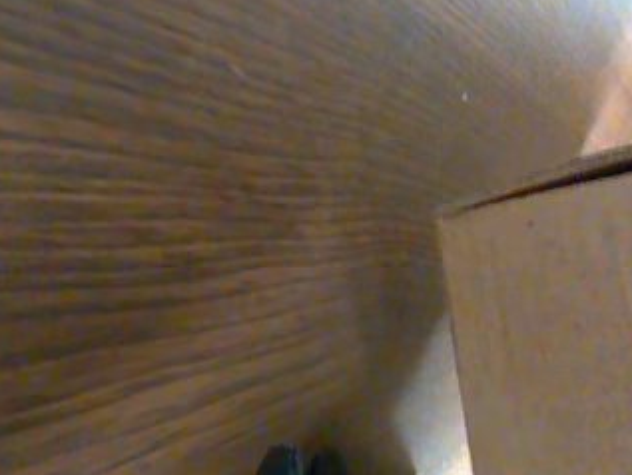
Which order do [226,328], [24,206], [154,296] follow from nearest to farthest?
1. [24,206]
2. [154,296]
3. [226,328]

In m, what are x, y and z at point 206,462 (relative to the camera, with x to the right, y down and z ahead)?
(-0.024, 0.050, 0.142)

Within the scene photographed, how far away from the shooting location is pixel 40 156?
84 mm

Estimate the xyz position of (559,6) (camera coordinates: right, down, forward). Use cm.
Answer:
(8.7, -8.2, 23.1)

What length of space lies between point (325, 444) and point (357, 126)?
0.324 ft

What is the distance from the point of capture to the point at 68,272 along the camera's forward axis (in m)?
0.09

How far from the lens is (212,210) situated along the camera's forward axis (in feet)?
0.38

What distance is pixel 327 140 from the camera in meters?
0.14

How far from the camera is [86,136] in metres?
0.09

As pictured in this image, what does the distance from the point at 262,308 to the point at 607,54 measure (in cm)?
25.6

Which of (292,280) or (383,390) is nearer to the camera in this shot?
(292,280)

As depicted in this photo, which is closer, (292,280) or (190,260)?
(190,260)

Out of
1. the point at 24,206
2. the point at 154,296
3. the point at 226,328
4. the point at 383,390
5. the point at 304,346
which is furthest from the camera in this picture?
the point at 383,390

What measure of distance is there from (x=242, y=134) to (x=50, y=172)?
3.8 cm

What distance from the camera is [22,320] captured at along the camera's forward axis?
3.54 inches

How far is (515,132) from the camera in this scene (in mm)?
240

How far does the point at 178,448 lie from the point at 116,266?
49 millimetres

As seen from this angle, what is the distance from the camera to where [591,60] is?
294 mm

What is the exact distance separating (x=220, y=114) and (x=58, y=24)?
0.03 meters

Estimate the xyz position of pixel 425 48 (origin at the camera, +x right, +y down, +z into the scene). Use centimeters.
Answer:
(2.7, -4.6, 16.0)

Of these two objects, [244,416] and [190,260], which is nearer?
[190,260]

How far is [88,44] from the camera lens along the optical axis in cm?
8.4

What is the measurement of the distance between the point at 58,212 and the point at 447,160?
0.13m
